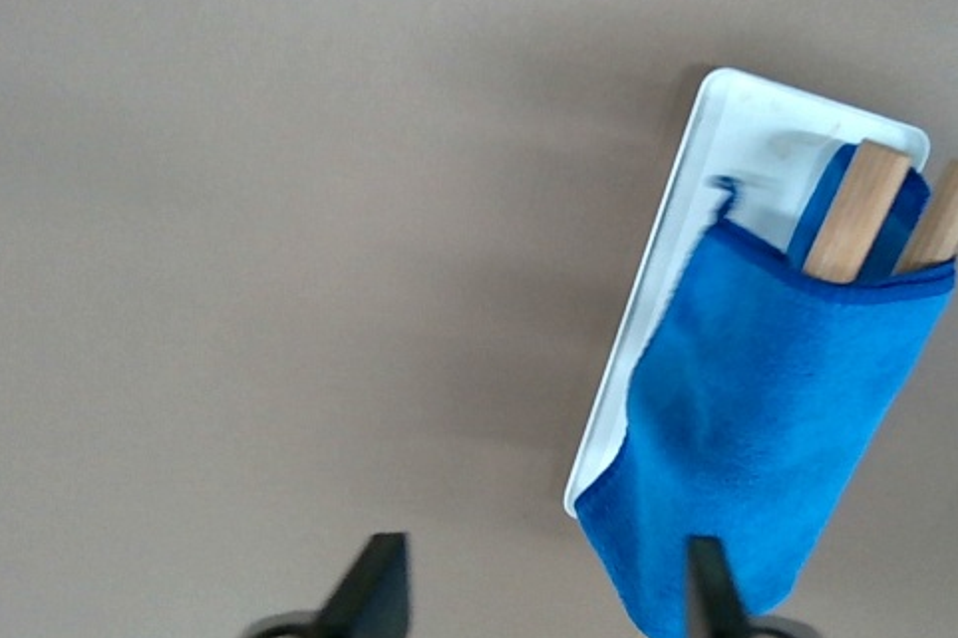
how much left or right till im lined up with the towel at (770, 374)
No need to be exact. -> Right by 7 centimetres.
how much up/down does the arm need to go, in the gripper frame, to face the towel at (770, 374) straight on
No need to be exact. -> Up by 3 centimetres.
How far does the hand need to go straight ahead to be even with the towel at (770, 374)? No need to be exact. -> ~9 centimetres.
